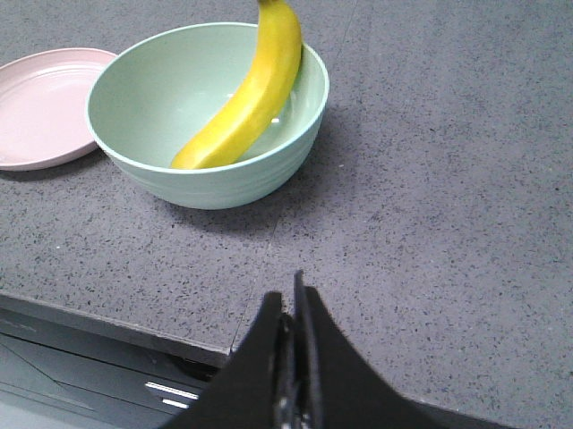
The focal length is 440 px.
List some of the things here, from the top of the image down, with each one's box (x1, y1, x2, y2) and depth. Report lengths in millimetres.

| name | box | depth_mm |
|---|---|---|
| yellow banana | [171, 0, 302, 169] | 380 |
| light green bowl | [87, 22, 329, 209] | 421 |
| pink plate | [0, 48, 116, 171] | 514 |

